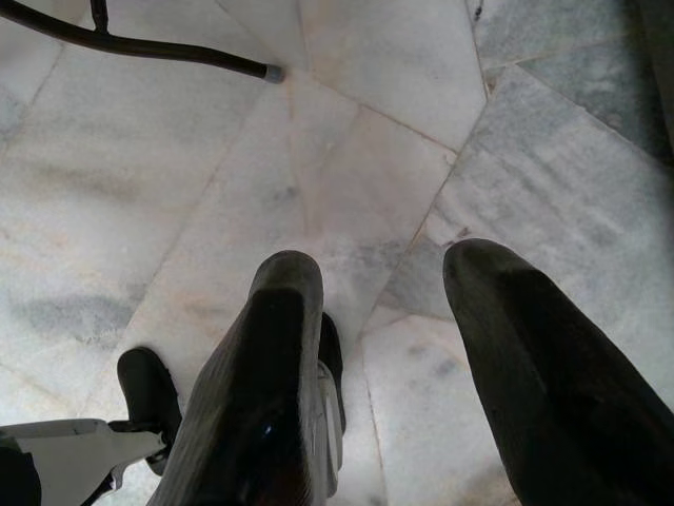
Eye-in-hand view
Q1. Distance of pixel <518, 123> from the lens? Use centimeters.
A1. ~64.8 cm.

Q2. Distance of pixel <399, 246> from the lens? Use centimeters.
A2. ~64.5 cm.

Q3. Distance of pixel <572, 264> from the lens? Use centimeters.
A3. ~64.0 cm.

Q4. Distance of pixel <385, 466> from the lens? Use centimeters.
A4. ~63.3 cm.

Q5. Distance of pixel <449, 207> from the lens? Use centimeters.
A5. ~64.6 cm.

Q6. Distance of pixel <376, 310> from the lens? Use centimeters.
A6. ~64.2 cm.

